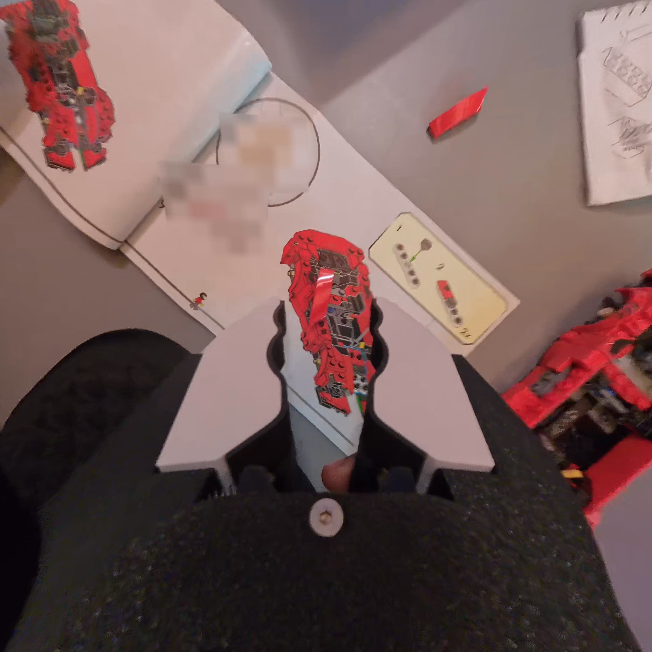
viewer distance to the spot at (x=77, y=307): 16.8 centimetres
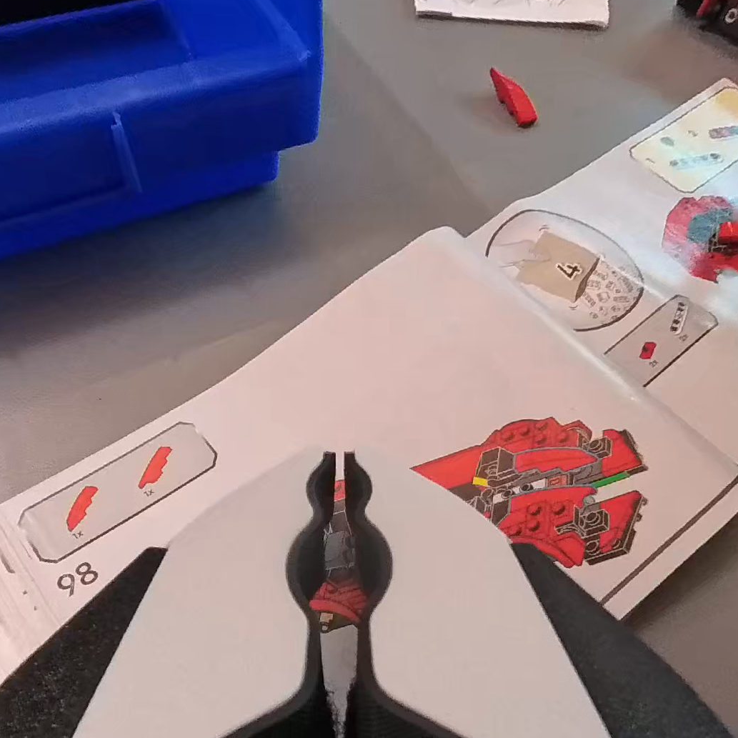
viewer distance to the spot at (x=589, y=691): 6.5 centimetres
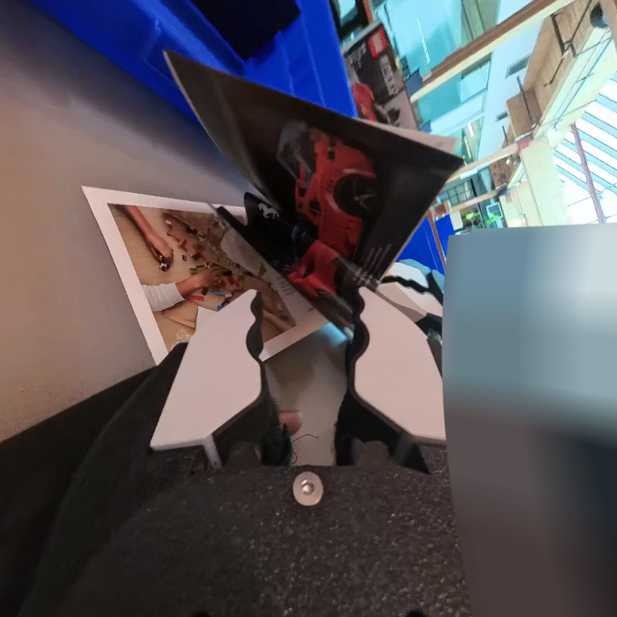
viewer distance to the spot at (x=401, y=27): 427.1 centimetres
